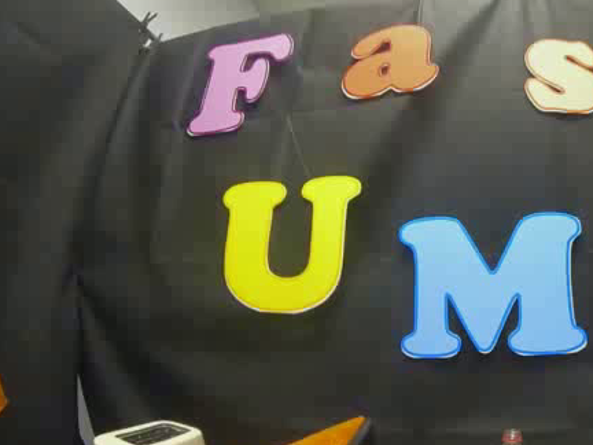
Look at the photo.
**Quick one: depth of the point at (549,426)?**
roughly 0.589 m

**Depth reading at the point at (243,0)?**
roughly 2.742 m

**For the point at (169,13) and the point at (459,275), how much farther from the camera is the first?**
roughly 1.533 m

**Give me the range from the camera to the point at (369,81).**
roughly 0.974 m

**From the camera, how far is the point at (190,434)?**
roughly 0.716 m

